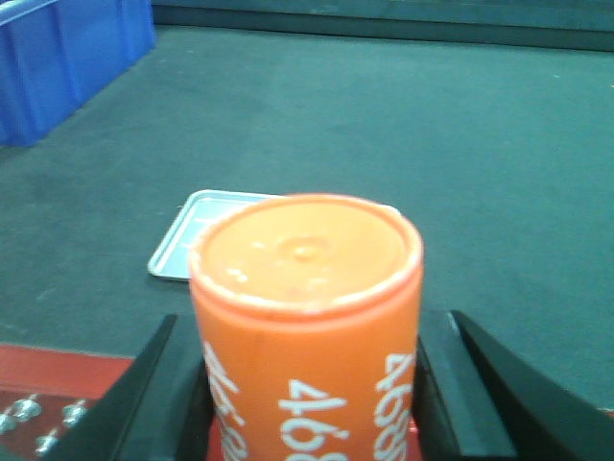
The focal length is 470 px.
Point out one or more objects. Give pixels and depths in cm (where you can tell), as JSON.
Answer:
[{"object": "orange capacitor", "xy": [304, 279], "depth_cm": 7.8}, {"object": "shallow silver tray", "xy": [186, 241]}, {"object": "conveyor", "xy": [452, 125], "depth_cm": 71.3}, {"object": "blue bin", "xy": [57, 57], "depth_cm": 65.1}]

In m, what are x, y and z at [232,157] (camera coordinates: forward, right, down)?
(0.622, -0.098, -0.074)

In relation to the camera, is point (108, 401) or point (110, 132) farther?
point (110, 132)

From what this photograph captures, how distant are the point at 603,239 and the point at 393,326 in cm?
52.0

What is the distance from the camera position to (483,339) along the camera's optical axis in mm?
88

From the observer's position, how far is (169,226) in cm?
50.3

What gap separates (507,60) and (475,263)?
24.94 inches

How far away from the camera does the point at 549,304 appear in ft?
1.394

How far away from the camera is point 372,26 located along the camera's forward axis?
1.042 metres

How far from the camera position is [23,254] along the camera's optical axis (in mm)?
463

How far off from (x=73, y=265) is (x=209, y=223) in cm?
13.5

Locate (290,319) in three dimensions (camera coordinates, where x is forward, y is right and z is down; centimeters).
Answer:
(7.0, -0.3, 1.6)

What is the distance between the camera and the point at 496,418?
0.242 ft

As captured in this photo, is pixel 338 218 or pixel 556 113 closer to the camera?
pixel 338 218

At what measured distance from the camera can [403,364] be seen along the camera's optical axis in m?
0.079

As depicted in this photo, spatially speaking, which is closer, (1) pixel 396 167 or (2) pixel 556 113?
(1) pixel 396 167

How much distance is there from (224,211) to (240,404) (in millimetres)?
451

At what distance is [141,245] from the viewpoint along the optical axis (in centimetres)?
47.8
